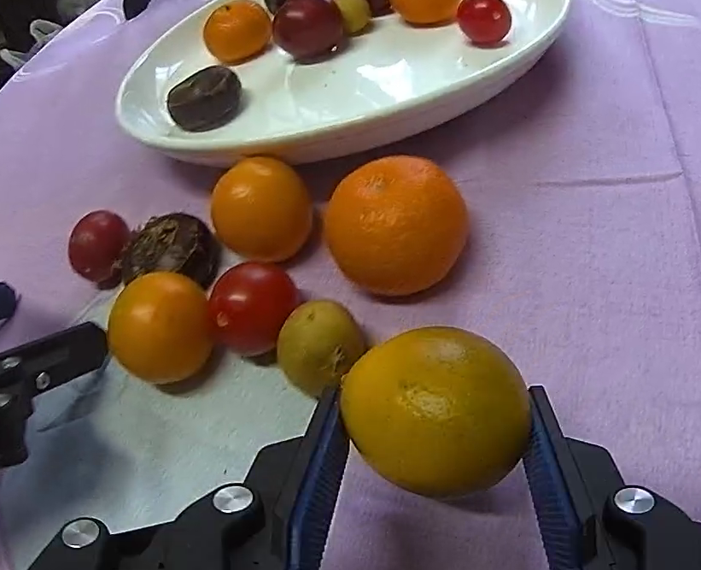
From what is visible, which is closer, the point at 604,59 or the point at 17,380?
the point at 17,380

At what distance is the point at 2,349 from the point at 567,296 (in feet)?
0.84

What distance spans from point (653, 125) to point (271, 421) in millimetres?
191

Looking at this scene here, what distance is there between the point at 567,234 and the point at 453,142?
69 millimetres

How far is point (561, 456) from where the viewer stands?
84 millimetres

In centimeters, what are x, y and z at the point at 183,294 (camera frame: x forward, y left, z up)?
(16.6, 5.5, -0.3)

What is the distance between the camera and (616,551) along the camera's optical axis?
64 millimetres

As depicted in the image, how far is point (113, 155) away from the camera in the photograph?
0.973 ft

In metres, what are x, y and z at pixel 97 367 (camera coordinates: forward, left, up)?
(0.188, 0.100, -0.032)

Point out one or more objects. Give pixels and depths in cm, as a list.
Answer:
- yellow-orange citrus [435,410]: 9.6 cm
- white oval dish [511,62]: 18.1 cm

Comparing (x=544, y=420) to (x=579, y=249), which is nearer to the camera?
(x=544, y=420)

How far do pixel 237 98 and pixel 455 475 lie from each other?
223 millimetres

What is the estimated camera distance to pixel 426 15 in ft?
0.89

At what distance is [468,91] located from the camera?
0.18 meters

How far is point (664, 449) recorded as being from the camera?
0.12 metres

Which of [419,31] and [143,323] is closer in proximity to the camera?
[143,323]

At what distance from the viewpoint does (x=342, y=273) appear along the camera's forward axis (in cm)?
16.9

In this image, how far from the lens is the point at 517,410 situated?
0.10m
